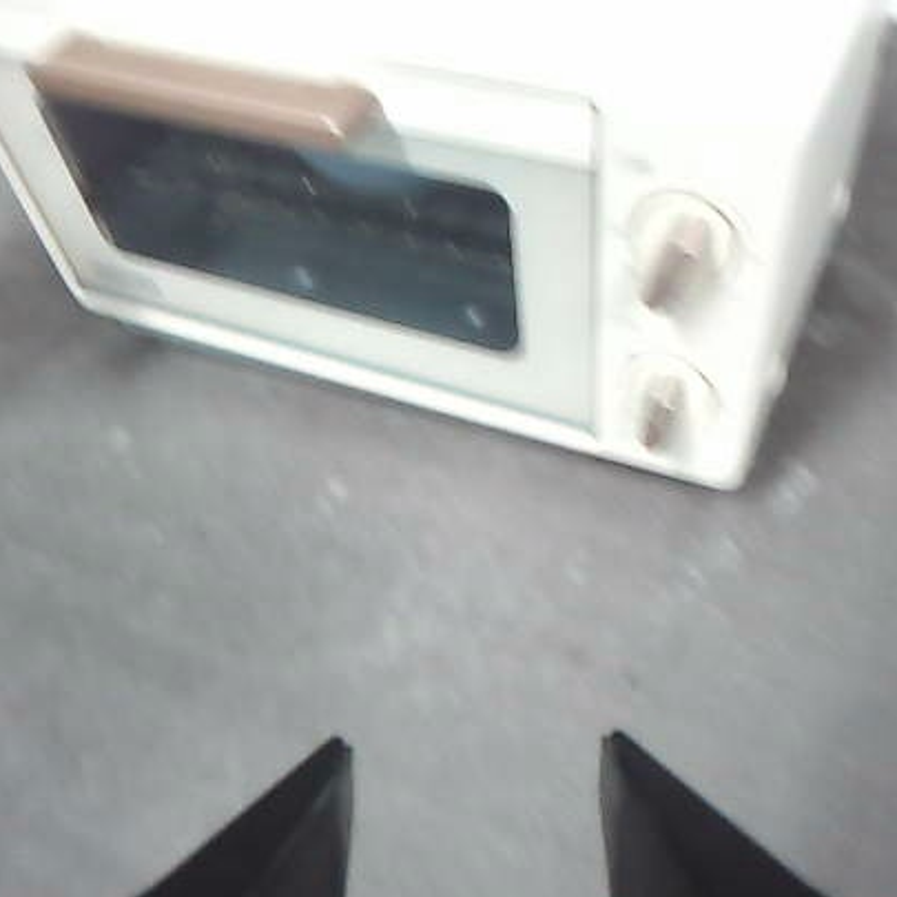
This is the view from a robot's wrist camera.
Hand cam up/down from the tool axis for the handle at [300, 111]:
up
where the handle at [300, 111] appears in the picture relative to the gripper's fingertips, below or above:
above
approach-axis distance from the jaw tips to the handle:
265 millimetres
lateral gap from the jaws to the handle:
left by 59 millimetres
